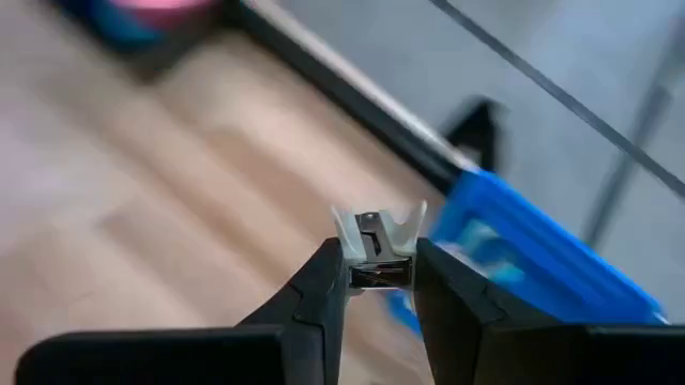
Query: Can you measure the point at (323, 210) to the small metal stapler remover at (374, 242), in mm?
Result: Approximately 151 mm
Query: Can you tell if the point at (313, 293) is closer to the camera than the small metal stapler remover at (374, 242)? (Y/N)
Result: Y
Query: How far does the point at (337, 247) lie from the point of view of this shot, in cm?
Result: Approximately 9.8 cm
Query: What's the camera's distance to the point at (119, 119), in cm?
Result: Approximately 25.2 cm
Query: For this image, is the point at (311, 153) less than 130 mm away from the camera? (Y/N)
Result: N
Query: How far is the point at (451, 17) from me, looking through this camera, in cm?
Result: Approximately 159.8 cm
